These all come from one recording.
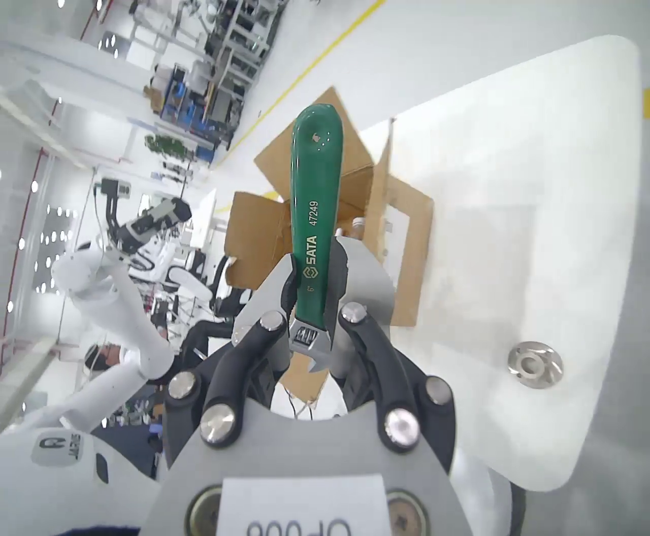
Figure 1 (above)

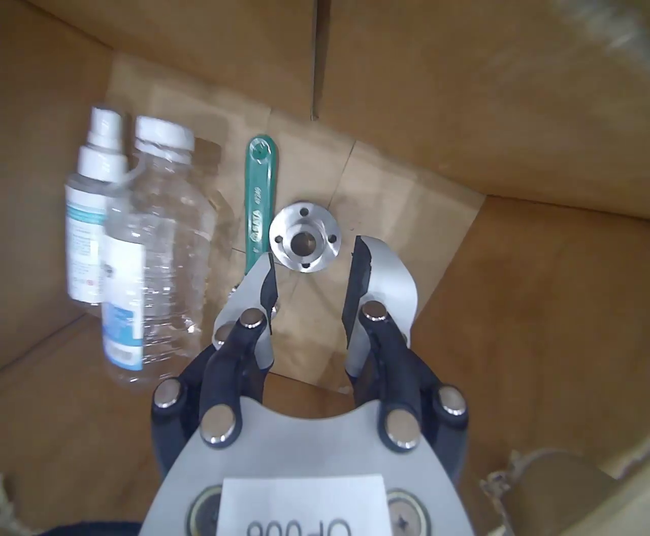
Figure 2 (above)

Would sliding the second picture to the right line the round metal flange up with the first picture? yes
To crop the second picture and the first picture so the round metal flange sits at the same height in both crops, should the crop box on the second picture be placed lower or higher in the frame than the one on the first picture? higher
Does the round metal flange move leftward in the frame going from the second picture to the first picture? no
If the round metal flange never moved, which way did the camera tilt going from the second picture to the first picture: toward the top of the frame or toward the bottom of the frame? toward the top of the frame
